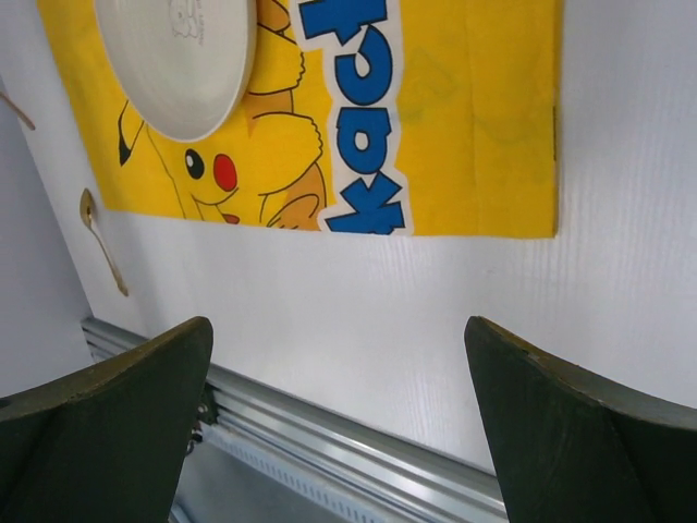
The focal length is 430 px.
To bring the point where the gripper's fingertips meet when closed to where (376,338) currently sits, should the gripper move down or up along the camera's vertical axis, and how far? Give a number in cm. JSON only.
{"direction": "down", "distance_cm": 4.1}

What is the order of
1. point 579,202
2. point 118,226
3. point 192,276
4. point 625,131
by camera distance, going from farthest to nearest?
point 118,226 > point 192,276 > point 579,202 > point 625,131

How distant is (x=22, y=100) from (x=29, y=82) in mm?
54

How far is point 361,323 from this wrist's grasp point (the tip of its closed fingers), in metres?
0.22

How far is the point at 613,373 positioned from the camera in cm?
25.4

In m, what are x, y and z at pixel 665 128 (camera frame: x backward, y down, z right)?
(-0.197, -0.064, 0.148)

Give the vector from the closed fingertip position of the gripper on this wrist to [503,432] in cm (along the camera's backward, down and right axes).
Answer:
(3.4, 2.5, 4.6)

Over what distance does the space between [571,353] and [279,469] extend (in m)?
0.41

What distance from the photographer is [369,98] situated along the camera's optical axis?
28.0cm

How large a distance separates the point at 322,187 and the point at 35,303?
687 mm

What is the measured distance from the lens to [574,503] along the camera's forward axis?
81 mm

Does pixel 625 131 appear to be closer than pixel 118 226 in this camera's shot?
Yes

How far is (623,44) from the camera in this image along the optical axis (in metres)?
0.20

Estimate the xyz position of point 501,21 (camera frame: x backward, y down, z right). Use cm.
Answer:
(-21.9, -12.7, 7.9)

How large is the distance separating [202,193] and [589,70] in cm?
34.6

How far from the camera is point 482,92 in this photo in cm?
23.8

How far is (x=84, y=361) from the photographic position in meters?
0.83

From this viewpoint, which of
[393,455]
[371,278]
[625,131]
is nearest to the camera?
[625,131]

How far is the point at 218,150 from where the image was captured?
38.8cm

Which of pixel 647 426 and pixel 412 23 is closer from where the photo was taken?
pixel 647 426

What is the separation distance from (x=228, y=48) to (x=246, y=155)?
0.08m

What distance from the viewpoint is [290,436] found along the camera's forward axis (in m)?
0.50

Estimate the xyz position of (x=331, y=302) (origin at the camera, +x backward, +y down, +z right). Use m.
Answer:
(-0.377, 0.033, -0.015)

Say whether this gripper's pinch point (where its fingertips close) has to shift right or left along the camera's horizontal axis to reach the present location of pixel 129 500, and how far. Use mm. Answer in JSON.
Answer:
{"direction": "left", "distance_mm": 44}

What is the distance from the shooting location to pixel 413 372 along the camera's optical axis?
35.0 centimetres

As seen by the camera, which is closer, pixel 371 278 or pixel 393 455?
pixel 371 278

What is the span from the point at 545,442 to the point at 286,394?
41.5 centimetres
